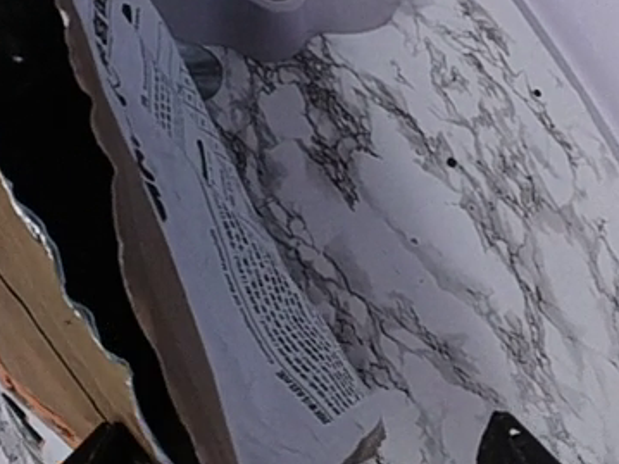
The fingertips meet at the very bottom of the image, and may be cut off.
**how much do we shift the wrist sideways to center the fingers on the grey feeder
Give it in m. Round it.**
0.04 m left or so.

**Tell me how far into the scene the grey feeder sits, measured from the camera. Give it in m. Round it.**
I'd estimate 0.49 m.

